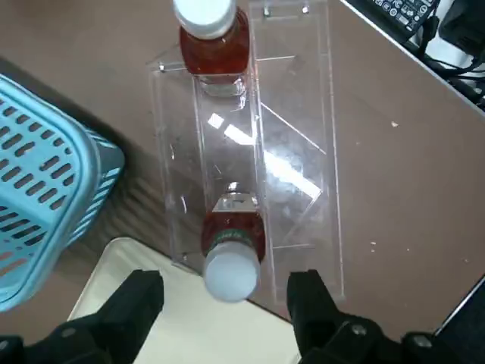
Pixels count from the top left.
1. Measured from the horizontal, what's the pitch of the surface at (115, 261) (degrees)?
Roughly 0 deg
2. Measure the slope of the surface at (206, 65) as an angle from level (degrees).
Roughly 70 deg
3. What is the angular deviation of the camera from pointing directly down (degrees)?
Roughly 6 deg
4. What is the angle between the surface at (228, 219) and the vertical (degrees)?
Roughly 32 deg
